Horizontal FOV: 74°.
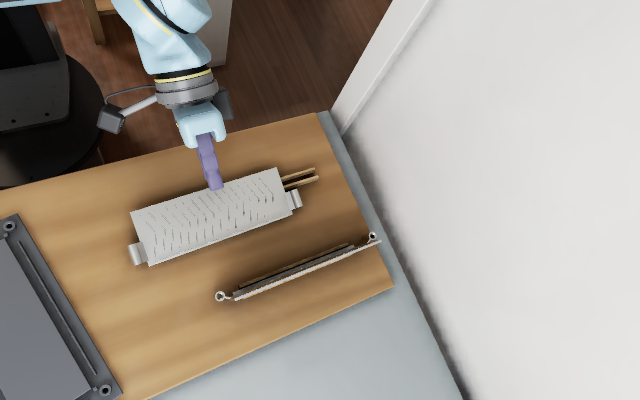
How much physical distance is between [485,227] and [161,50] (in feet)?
1.30

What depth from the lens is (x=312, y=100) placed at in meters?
1.66

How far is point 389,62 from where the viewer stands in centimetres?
52.2

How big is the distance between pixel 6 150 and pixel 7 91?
0.16 meters

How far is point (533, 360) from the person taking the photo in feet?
1.53

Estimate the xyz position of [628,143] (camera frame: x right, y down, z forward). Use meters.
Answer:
(0.227, -0.042, 0.311)

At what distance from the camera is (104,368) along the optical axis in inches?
18.38

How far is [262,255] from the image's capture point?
0.56 meters

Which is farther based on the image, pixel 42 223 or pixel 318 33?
pixel 318 33

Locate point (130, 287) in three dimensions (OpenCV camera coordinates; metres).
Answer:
(-0.226, 0.105, 0.505)

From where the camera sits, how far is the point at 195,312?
1.690 ft

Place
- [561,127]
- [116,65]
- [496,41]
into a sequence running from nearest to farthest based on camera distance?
[561,127]
[496,41]
[116,65]

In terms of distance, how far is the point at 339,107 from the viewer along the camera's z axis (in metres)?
0.66

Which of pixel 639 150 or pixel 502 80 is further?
pixel 502 80

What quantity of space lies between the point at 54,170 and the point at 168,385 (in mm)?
831

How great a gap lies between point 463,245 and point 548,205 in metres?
0.14

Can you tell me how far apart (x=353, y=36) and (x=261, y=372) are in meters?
1.61

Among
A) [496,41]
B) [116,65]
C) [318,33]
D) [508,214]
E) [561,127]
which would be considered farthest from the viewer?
[318,33]

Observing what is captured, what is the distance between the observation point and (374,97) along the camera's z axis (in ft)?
1.92

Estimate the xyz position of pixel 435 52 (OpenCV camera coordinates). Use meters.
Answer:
(0.125, -0.159, 0.456)

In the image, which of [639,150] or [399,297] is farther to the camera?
[399,297]

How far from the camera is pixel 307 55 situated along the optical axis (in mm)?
1730

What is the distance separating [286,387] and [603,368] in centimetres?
34.2
